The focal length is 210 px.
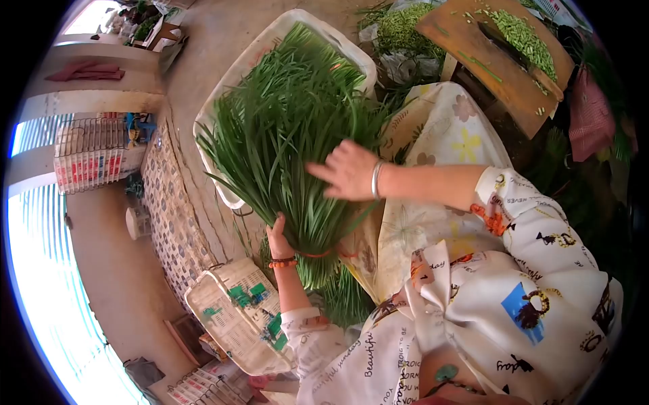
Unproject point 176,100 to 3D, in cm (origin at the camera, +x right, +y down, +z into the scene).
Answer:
(-138.4, -96.6, 134.4)

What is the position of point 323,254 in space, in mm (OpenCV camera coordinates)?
(-8, 106, 445)

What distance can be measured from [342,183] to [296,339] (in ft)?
0.977

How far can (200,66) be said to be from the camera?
1171mm

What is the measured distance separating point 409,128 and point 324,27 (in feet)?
1.389

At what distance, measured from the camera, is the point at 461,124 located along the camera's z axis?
0.311 meters

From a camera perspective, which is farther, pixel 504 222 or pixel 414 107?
pixel 414 107

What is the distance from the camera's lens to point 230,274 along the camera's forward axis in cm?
96.1

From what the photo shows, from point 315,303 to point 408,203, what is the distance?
86.9 cm

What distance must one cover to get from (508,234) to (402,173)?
16.8 centimetres

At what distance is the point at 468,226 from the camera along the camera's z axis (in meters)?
0.278

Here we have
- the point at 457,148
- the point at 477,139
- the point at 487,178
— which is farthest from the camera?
the point at 457,148

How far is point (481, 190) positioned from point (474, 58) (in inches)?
13.45

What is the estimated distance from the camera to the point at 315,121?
1.128 feet

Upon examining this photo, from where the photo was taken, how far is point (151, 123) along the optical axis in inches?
61.22

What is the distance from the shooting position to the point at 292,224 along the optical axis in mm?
403

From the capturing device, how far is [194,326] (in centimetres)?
183.7

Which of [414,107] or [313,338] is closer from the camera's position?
[313,338]

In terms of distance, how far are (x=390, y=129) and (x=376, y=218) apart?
7.49 inches

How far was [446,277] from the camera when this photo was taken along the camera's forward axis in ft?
0.646

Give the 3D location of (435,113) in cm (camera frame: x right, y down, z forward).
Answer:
(21.6, -18.3, 34.3)

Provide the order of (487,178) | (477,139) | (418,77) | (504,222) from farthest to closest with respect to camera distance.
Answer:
1. (418,77)
2. (477,139)
3. (487,178)
4. (504,222)

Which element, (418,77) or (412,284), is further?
(418,77)
